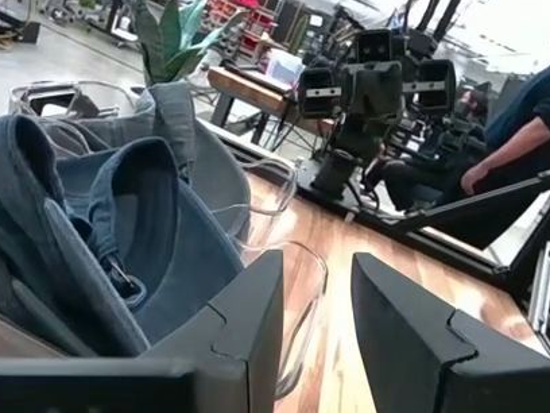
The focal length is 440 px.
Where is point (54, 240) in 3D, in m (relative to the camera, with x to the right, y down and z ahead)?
(-0.097, 0.015, 0.195)

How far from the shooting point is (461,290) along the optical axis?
690 millimetres

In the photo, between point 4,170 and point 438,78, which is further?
point 438,78

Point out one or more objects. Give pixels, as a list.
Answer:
- person [539, 100]

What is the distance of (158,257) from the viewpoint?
0.305 meters

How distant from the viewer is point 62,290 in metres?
0.203

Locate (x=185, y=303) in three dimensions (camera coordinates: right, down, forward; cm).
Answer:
(-5.9, 6.4, 29.2)

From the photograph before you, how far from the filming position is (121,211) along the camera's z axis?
312 millimetres

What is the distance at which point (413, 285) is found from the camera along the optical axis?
0.279ft

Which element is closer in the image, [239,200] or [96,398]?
[96,398]

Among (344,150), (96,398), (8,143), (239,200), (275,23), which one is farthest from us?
(275,23)

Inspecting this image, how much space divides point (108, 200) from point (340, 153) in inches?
20.70

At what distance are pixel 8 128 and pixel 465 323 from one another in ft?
0.624

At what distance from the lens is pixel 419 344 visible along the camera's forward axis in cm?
6.7

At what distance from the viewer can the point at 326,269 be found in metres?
0.559

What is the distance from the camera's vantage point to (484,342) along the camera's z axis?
2.48 inches

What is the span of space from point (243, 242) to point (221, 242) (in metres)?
0.145

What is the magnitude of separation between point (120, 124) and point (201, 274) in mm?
200
